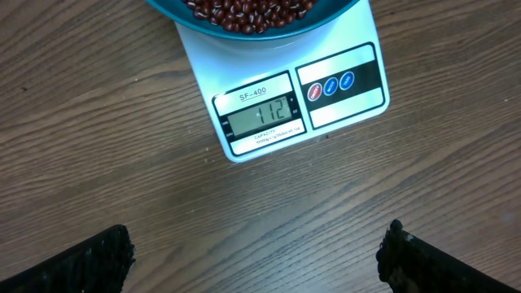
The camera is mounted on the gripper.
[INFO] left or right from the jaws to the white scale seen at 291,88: right
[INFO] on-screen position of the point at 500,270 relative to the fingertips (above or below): below
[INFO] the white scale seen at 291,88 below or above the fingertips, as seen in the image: above
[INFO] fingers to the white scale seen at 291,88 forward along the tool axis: 0.151 metres
